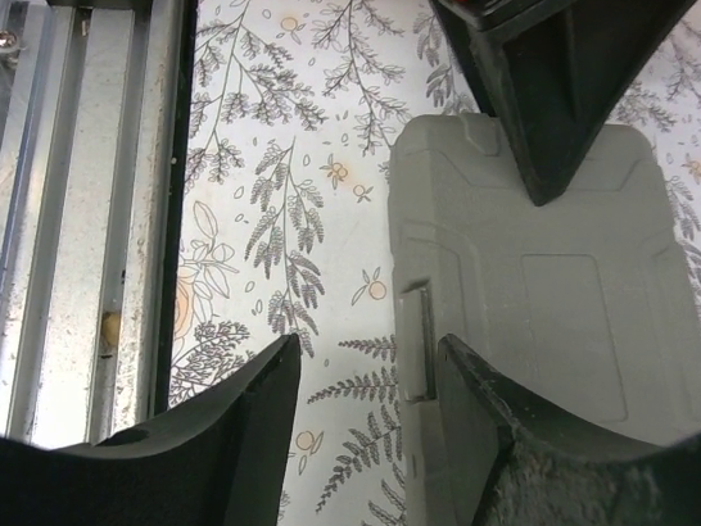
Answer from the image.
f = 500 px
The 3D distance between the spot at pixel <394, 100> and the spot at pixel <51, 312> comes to 0.193 m.
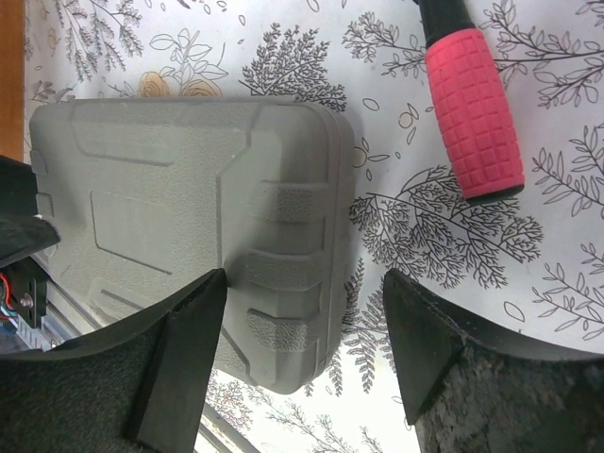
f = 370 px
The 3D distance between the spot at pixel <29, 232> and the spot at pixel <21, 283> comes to 0.242 m.
